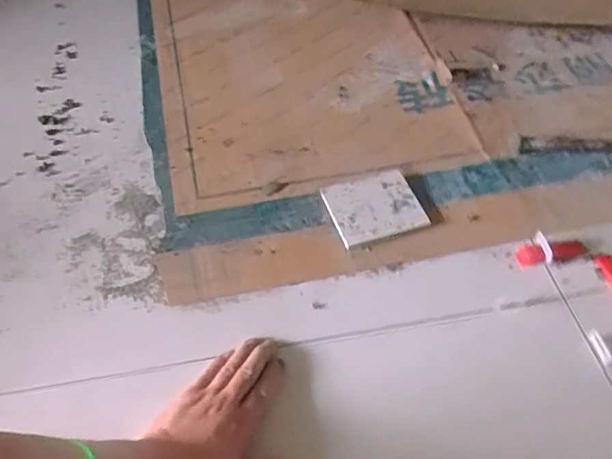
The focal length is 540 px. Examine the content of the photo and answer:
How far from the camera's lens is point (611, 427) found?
1.658 ft

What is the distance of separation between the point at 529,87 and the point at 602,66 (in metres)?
0.148

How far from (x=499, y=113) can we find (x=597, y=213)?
8.44 inches

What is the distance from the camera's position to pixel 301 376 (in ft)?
1.836

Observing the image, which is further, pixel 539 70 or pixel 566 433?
pixel 539 70

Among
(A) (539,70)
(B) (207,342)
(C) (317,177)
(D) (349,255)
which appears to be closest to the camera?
(B) (207,342)

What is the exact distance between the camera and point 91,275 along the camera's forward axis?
0.642 m

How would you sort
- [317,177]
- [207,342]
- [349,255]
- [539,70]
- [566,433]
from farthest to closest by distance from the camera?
[539,70] > [317,177] > [349,255] > [207,342] > [566,433]

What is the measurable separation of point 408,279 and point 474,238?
10.8cm

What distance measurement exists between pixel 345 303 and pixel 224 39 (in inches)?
21.13

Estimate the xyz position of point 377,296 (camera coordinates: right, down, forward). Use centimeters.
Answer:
(8.3, 7.8, 62.9)

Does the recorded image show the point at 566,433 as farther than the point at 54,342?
No

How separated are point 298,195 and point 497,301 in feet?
0.924

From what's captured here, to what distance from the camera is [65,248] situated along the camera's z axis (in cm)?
66.5

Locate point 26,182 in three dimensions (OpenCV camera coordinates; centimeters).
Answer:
(-37.9, -6.4, 73.6)

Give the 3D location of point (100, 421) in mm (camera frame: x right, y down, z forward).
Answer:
(-203, 189, 537)

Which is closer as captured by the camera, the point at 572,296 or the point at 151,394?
the point at 151,394

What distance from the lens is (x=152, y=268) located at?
652 mm

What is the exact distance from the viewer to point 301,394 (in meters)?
0.546

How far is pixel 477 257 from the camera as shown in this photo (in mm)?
666

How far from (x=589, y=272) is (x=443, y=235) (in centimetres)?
17.5

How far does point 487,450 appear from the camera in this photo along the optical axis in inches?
20.02

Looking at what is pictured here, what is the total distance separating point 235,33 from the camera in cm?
93.7
